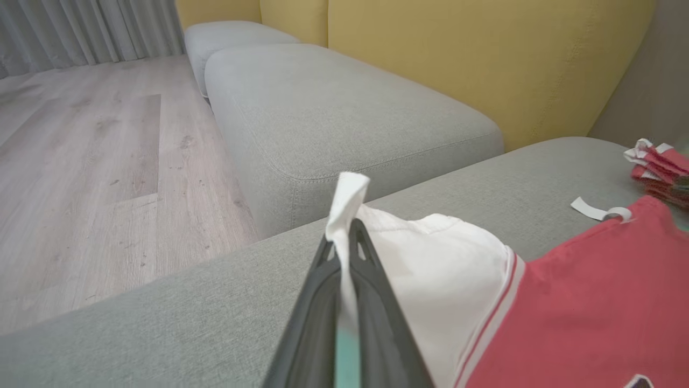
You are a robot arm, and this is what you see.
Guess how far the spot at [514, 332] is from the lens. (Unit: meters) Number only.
0.157

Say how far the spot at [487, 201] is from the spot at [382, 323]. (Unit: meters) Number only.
0.295

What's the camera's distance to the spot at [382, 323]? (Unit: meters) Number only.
0.063

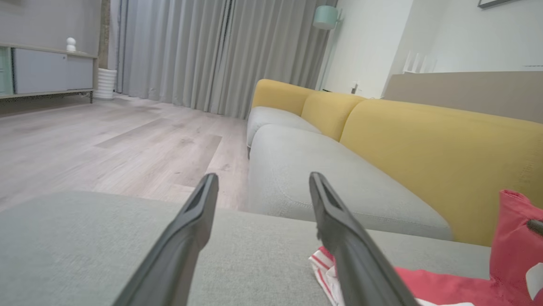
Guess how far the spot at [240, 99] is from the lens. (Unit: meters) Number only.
3.571

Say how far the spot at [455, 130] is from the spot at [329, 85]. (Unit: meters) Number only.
2.360

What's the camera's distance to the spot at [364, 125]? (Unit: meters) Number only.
1.401

